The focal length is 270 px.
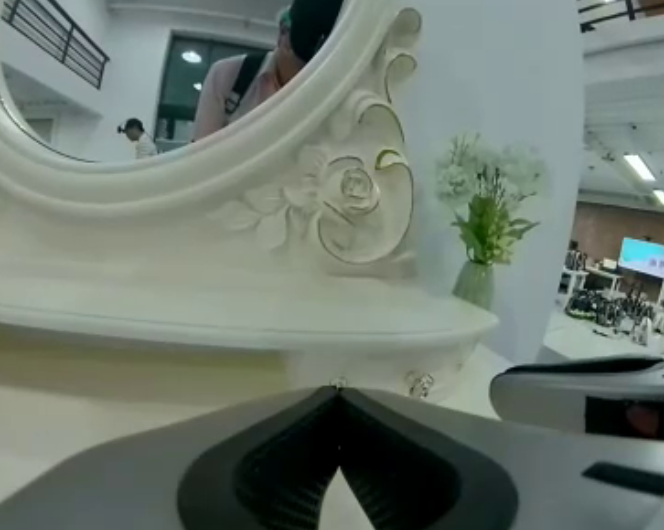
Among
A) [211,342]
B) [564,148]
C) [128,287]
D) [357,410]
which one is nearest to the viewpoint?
[357,410]

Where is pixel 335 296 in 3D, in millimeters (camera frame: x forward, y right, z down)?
(246, 3, 29)

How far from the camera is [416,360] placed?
0.706ft

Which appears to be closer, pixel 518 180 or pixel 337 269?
pixel 518 180

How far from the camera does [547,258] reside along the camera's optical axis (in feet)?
1.807

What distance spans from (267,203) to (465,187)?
0.193 m

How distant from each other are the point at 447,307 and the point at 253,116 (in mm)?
254

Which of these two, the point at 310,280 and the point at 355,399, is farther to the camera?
the point at 310,280

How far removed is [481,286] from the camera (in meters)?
0.319

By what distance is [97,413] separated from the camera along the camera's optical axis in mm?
161

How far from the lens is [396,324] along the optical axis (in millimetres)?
199

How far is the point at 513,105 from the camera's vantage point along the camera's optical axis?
38.5 centimetres

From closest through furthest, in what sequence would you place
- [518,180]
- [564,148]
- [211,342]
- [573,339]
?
[211,342], [518,180], [564,148], [573,339]

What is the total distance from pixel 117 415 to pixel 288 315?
0.158 m

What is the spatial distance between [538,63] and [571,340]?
3855 mm

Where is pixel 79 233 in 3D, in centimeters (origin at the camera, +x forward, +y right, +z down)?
(20.7, -23.8, -2.8)

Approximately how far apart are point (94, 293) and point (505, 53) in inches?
25.13

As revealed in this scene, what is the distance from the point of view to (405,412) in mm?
87

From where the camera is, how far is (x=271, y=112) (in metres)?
0.228

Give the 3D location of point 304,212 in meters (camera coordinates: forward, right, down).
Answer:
(0.277, -0.028, -0.053)

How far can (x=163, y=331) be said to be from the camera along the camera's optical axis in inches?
5.76

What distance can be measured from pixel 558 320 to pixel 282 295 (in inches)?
192.85

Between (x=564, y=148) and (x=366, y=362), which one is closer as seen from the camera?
(x=366, y=362)
